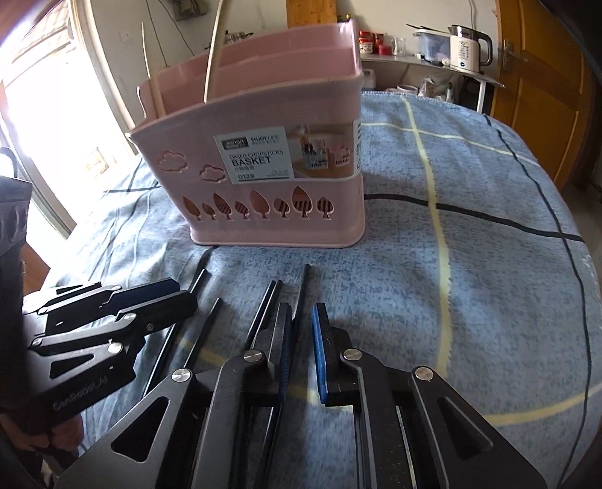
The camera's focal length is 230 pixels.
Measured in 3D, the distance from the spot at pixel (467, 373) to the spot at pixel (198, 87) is 23.9 cm.
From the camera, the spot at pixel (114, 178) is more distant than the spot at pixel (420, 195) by 17.4 cm.
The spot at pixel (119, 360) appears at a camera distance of 7.2 cm.
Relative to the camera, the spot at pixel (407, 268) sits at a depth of 13.5 cm.
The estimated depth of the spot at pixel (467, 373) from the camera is 8.8 cm.
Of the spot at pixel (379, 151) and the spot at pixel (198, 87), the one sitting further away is the spot at pixel (379, 151).
